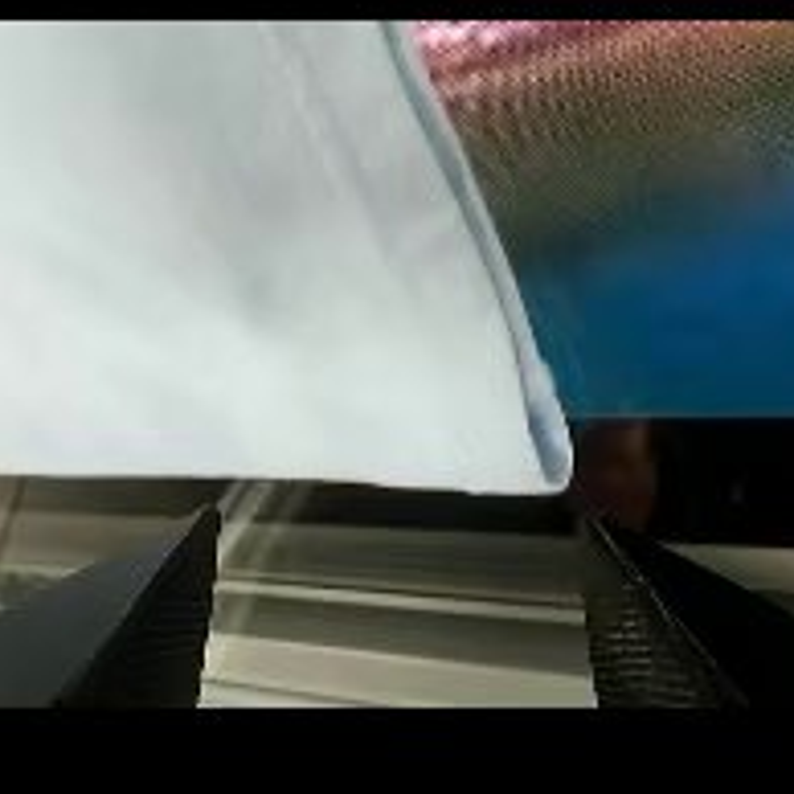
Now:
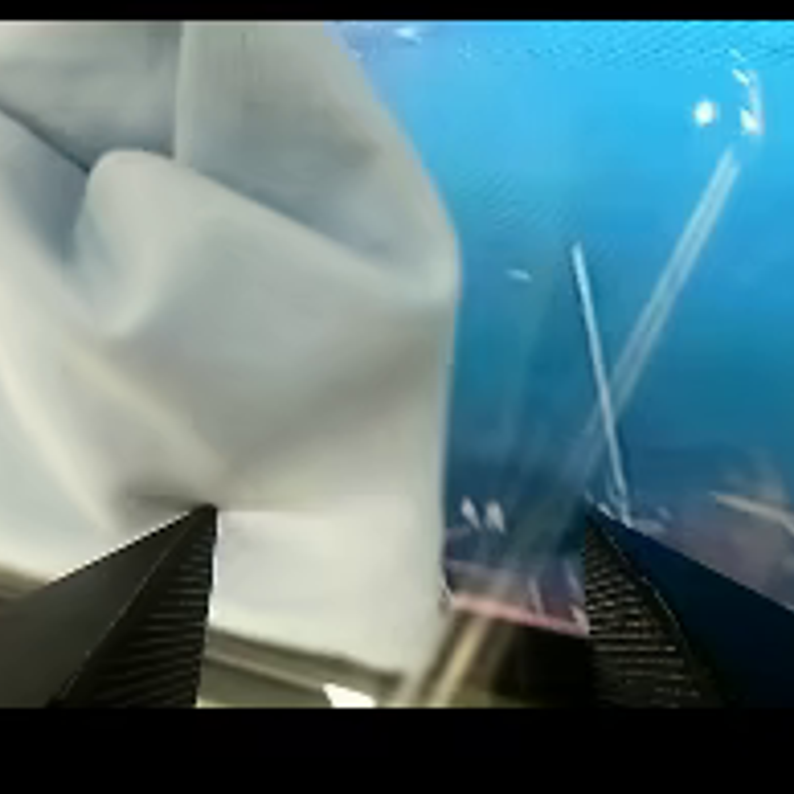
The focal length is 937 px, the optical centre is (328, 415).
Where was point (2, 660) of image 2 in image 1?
on the gripper
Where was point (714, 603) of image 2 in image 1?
on the gripper
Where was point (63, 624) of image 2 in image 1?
on the gripper
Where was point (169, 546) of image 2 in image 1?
on the gripper
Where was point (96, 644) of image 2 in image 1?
on the gripper
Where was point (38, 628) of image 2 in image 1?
on the gripper
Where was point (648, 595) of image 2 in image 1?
on the gripper
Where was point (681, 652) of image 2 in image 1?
on the gripper
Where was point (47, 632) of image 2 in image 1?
on the gripper
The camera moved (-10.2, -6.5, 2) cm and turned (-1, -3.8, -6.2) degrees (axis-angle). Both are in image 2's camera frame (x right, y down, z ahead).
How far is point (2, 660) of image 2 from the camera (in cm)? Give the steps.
Match in image 1: it moves with the camera, so can't triangulate
Estimated depth ≈ 11.3 cm
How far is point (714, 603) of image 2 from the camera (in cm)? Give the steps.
Match in image 1: it moves with the camera, so can't triangulate
Estimated depth ≈ 13.2 cm
